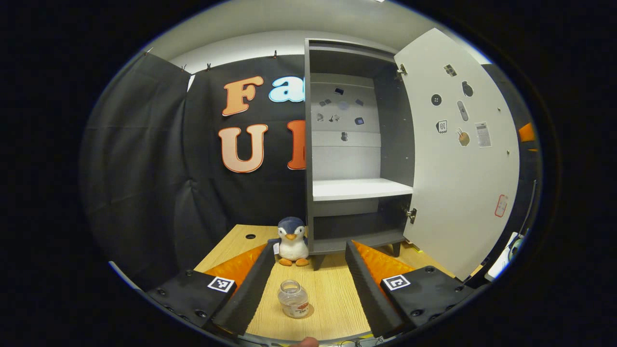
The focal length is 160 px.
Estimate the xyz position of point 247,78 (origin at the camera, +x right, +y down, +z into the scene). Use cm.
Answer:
(-40.8, -74.5, 78.8)

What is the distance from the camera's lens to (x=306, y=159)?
391mm

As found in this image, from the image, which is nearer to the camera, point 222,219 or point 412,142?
point 412,142

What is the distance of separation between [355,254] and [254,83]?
1.09 m

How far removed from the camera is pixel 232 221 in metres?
0.92

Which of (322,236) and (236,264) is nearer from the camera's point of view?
(236,264)

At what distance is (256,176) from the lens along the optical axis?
84.2 cm

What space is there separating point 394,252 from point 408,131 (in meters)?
0.52

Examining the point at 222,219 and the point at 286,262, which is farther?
the point at 222,219

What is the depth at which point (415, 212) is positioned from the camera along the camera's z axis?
1.298 ft

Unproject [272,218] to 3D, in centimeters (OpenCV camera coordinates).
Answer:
(-21.5, 29.6, 89.0)

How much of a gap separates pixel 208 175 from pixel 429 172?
112.8 centimetres

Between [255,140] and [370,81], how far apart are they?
0.76m

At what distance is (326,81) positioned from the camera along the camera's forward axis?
2.127 feet

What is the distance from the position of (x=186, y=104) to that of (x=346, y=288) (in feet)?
4.68

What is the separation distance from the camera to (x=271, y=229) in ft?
2.69

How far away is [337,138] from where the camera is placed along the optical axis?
0.68m

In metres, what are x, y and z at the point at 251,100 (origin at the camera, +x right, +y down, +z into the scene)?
(-0.346, -0.522, 0.807)

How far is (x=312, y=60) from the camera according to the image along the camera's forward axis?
1.548 feet

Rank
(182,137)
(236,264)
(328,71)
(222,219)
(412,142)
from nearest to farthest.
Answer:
(236,264)
(412,142)
(328,71)
(182,137)
(222,219)

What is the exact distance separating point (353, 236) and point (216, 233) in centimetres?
91.0

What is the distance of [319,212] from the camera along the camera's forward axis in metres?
0.68

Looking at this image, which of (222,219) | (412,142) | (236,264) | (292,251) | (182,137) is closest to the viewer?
(236,264)
